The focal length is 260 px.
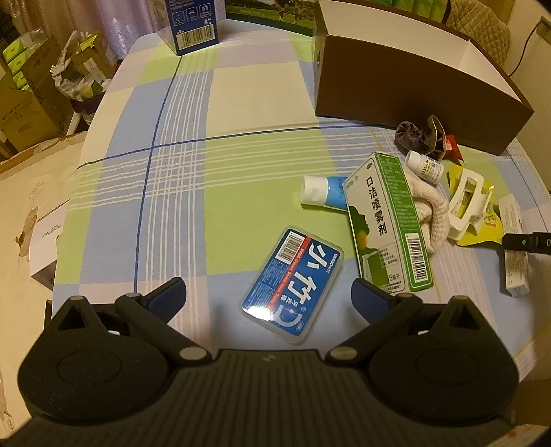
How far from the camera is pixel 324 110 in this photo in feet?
0.985

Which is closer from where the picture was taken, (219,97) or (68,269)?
(68,269)

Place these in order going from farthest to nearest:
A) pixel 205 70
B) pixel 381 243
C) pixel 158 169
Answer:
pixel 205 70
pixel 158 169
pixel 381 243

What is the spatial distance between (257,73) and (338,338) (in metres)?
0.390

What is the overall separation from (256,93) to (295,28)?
0.243 m

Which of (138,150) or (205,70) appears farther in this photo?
(205,70)

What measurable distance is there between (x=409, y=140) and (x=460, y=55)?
0.322m

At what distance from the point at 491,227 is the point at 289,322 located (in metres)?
0.275

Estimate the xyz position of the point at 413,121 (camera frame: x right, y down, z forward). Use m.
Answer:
(0.192, -0.138, 0.294)

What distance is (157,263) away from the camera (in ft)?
0.808

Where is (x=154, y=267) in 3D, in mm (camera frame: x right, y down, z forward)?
(-119, 45, 244)

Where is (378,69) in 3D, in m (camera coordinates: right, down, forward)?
(0.118, -0.169, 0.230)

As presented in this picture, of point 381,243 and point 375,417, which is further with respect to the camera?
point 381,243

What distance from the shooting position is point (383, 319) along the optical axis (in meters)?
0.078

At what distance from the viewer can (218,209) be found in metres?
0.274

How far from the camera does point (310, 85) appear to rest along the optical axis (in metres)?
0.354

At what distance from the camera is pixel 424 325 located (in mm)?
80

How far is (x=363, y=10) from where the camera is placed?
33.0cm

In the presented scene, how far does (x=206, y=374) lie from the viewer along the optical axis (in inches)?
2.10

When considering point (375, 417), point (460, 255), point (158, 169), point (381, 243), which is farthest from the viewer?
point (158, 169)

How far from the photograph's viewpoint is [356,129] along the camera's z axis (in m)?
0.311

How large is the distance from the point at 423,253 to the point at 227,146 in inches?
9.84

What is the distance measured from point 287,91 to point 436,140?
21.7cm
